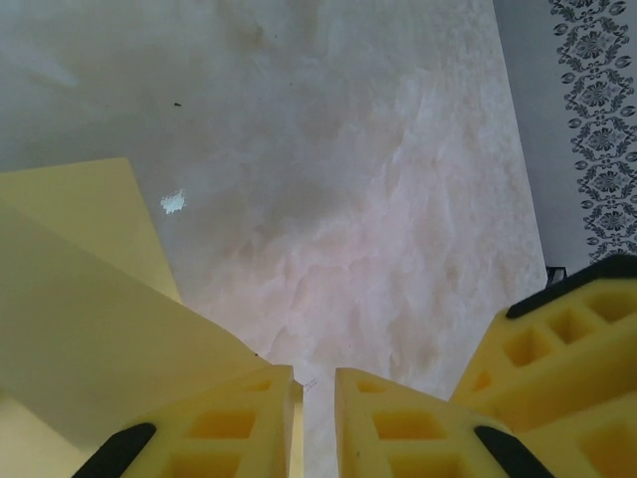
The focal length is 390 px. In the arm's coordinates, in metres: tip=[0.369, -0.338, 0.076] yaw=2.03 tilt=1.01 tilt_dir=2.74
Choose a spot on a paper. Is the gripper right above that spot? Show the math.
Paper: at (90, 319)
Going straight down, the gripper lands at: (181, 358)
Error right in the picture ≈ -0.030 m
Error up in the picture ≈ 0.014 m
Picture right, in the arm's axes = (cos(yaw), sin(yaw)) = (cos(2.03), sin(2.03)) = (-0.443, 0.896)
Picture up, in the arm's axes = (-sin(yaw), cos(yaw)) = (-0.896, -0.443)
Move = error right · picture right + error up · picture up = -0.030 · (-0.443, 0.896) + 0.014 · (-0.896, -0.443) = (0.001, -0.033) m
Goal = tip + move = (0.369, -0.338) + (0.001, -0.033) = (0.370, -0.371) m
Distance to move = √(0.001² + (-0.033)²) = 0.033 m
Lined up (within 0.02 m)? 0.033 ≥ 0.02, so no
